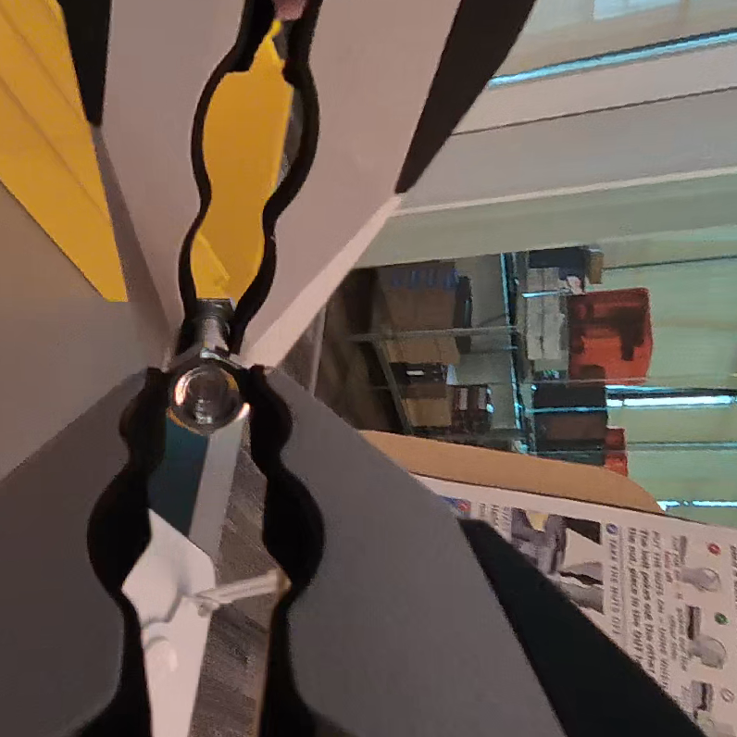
Which is the closer of the two, the surface at <710, 259> or the nut at <206, 403>?
The nut at <206, 403>.

How far from the bolt at <210, 329> is the nut at <206, 403>?
Around 20 millimetres.

Judging by depth only, is the surface at <518, 581> nearer to the viewer than the bolt at <210, 329>? (yes/no)
Yes.

What's the depth to the surface at <325, 373>?
Around 3627 millimetres.

If I drew a straight line from the surface at <518, 581> to the surface at <325, 373>, how long would it be?
Around 3547 millimetres.

